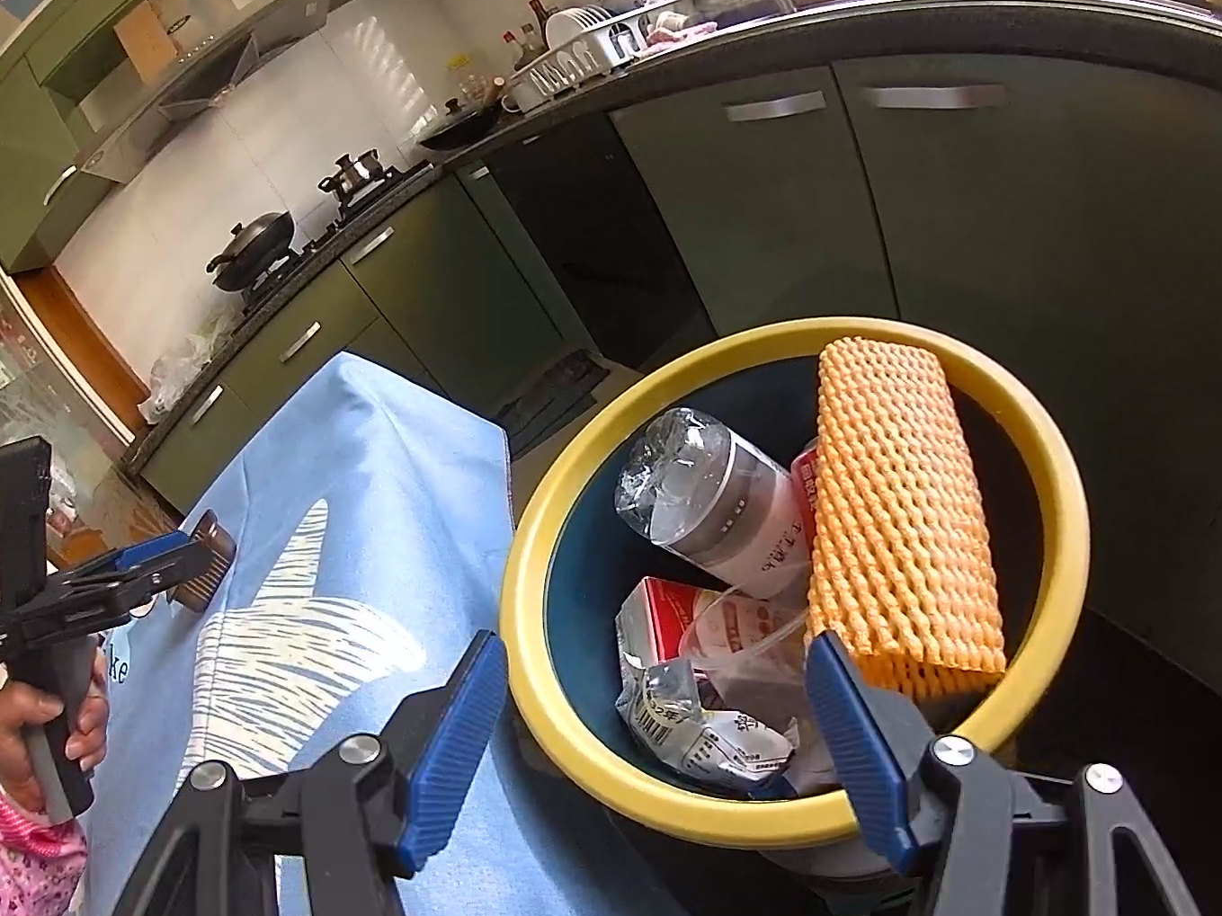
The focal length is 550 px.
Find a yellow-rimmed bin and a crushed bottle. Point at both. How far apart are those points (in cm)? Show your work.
Yellow-rimmed bin: at (571, 473), depth ~ 26.6 cm
Crushed bottle: at (708, 500), depth ~ 24.2 cm
Difference in the image plane ~ 6.5 cm
Depth difference = 26.6 - 24.2 = 2.4 cm
Total distance = sqrt(difference in the image plane**2 + depth difference**2) = sqrt(6.5**2 + 2.4**2) = 6.9 cm
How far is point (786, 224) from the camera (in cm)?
57.9
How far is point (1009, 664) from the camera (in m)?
0.14
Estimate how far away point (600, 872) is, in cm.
16.6
